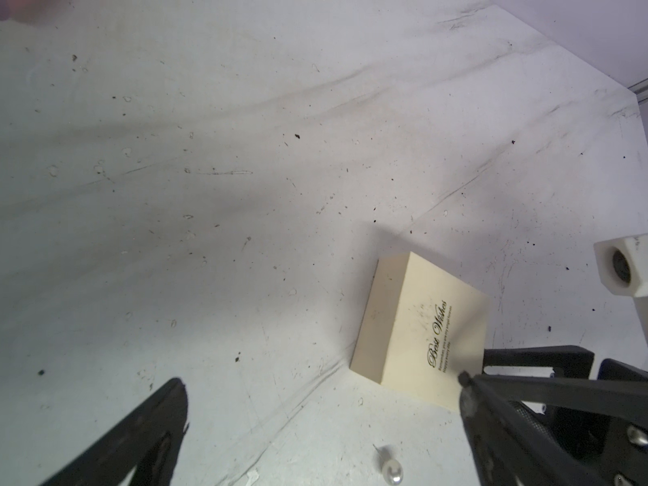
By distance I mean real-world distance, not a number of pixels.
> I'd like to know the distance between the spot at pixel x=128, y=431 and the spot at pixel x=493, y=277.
About 28.7cm
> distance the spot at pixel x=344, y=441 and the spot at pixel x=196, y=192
About 17.4cm
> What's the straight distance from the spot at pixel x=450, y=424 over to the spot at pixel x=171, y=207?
About 24.7cm
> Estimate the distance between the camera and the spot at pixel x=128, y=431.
About 6.8cm
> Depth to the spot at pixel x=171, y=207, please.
About 15.9cm
